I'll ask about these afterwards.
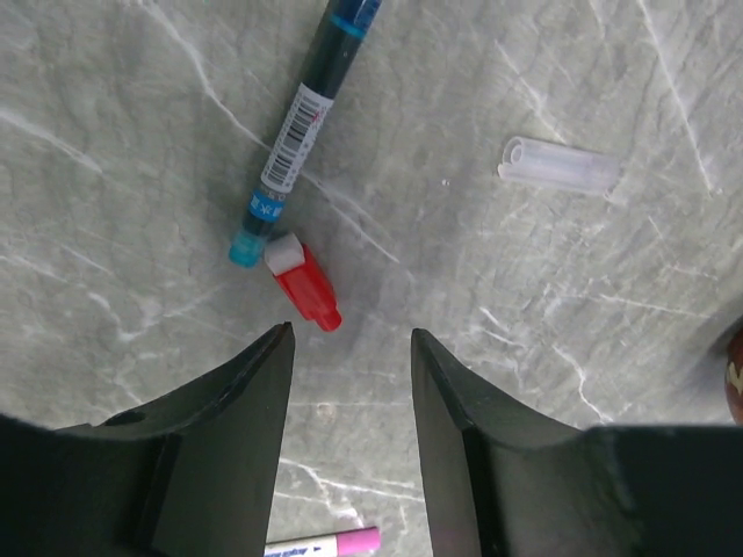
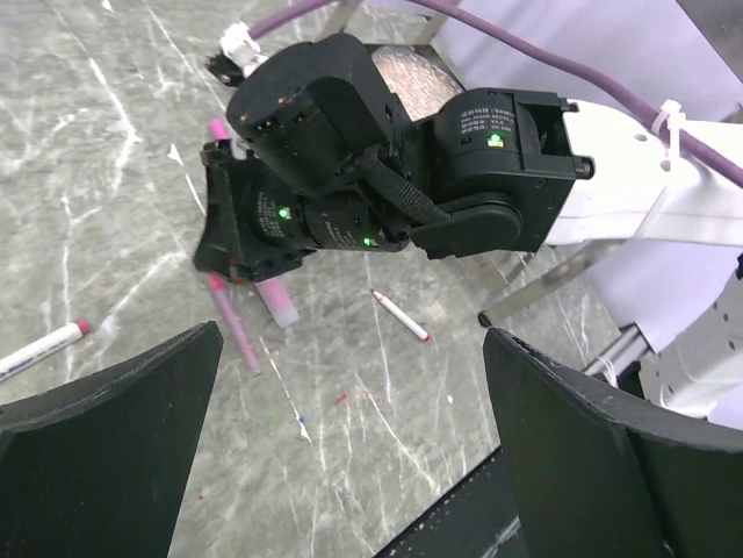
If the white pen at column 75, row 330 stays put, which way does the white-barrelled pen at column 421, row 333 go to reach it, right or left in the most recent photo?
left
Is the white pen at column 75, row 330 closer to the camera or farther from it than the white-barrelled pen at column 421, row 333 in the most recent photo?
closer
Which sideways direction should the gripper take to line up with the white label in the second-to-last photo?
left
